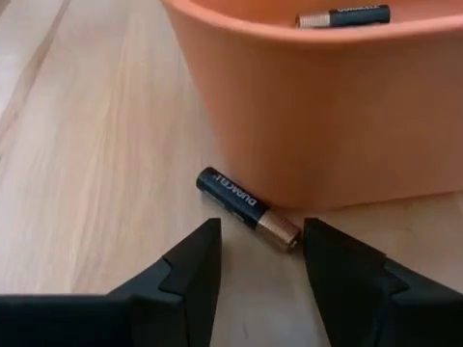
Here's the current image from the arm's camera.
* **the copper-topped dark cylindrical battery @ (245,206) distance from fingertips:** 0.01 m
